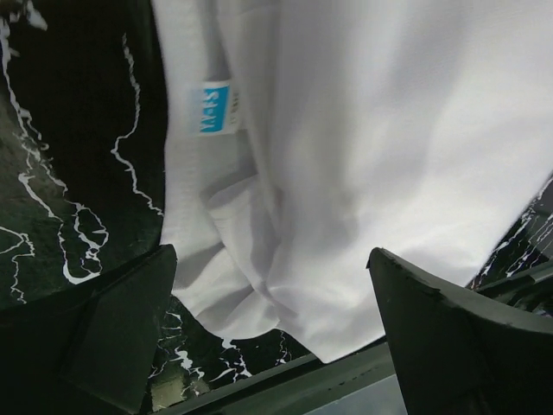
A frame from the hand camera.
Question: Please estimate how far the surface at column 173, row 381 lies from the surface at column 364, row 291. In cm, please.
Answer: About 17.1 centimetres.

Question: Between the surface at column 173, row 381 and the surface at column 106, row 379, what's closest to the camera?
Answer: The surface at column 106, row 379.

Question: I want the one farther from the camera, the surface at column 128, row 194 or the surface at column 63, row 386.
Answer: The surface at column 128, row 194.

